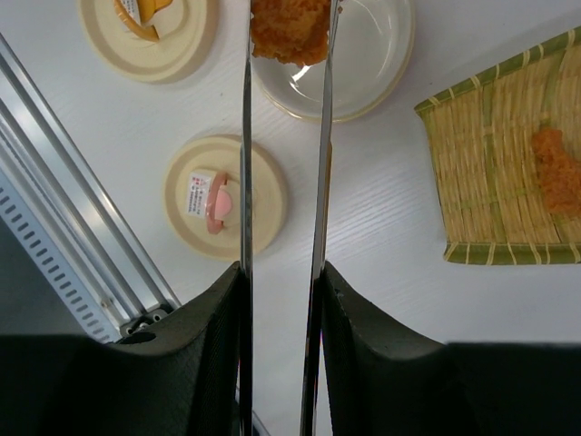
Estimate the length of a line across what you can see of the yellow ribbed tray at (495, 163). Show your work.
Actual size ≈ 14.5 cm
Edge pixels: (497, 64), (497, 264)
Size in the image = 264 − 64 = 200 px
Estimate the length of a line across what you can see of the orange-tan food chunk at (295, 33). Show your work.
Actual size ≈ 3.0 cm
Edge pixels: (251, 33), (327, 33)
Size in the image = 327 − 251 = 76 px
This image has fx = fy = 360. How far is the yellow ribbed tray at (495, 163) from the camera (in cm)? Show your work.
Distance = focal length × actual size ÷ size in the image = 360 × 14.5 ÷ 200 = 26.1 cm
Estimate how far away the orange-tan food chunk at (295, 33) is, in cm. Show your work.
Distance = focal length × actual size ÷ size in the image = 360 × 3.0 ÷ 76 = 14.2 cm
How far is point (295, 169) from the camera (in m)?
0.314
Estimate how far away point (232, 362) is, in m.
0.108
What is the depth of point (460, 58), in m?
0.266
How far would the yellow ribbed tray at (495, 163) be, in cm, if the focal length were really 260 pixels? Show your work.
Distance = focal length × actual size ÷ size in the image = 260 × 14.5 ÷ 200 = 18.9 cm
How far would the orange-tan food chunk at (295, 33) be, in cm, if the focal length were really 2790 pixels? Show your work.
Distance = focal length × actual size ÷ size in the image = 2790 × 3.0 ÷ 76 = 110.1 cm
